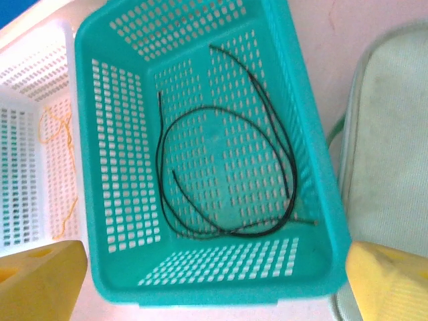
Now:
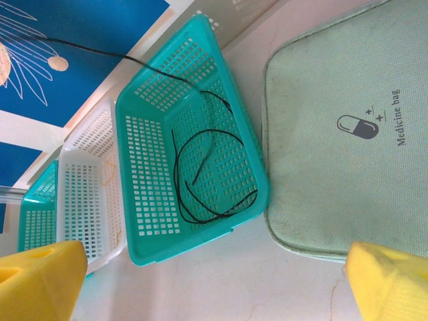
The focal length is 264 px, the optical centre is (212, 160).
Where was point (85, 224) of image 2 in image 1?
[15, 197]
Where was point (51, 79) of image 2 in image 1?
out of view
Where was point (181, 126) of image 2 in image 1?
[173, 90]
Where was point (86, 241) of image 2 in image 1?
[16, 220]
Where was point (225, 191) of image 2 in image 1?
[231, 199]
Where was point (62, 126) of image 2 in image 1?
out of view
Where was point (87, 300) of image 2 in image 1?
hidden
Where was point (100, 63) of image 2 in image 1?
out of view
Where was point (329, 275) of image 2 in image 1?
out of view
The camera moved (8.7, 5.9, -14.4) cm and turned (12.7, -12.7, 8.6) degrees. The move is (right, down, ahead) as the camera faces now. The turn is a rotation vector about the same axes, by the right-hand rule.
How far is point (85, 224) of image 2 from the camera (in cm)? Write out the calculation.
Same point in image 1: (15, 197)
Lens distortion: small
With the camera's turn undone = (15, 197) rotated by (-12.7, 12.7, -8.6) degrees = (96, 275)
Shift in y = 275 - 224 = 51 px
Pixels from centre = 275 - 160 = 115 px
Depth = (focal length * move down - pixels from centre * move ahead) / shift = (264 * 5.9 - 115 * (-14.4)) / 51 = (1557.6 - (-1656)) / 51 = 3213.6 / 51 = 63.0 cm
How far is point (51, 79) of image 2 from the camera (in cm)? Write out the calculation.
Same point in image 1: out of view, so can't triangulate
Depth by eye ~ 53.0 cm
